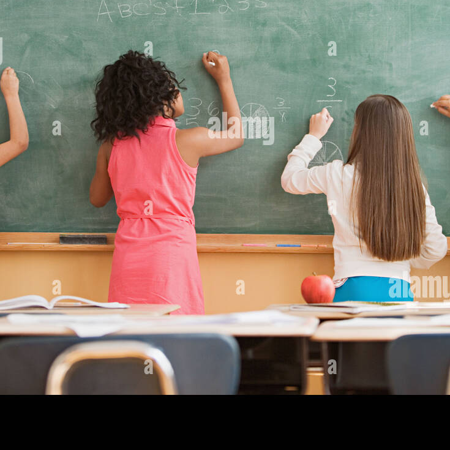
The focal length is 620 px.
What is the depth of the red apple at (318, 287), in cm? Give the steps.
Edge pixels: (300, 289), (335, 289)
Actual span ≈ 10.9 cm
Span in the image = 335 - 300 = 35 px
Depth = focal length × actual span / span in the image = 620 × 10.9 / 35 = 193.1 cm
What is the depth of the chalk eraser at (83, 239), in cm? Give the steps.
Edge pixels: (59, 239), (107, 239)
Actual span ≈ 21.9 cm
Span in the image = 107 - 59 = 48 px
Depth = focal length × actual span / span in the image = 620 × 21.9 / 48 = 282.9 cm
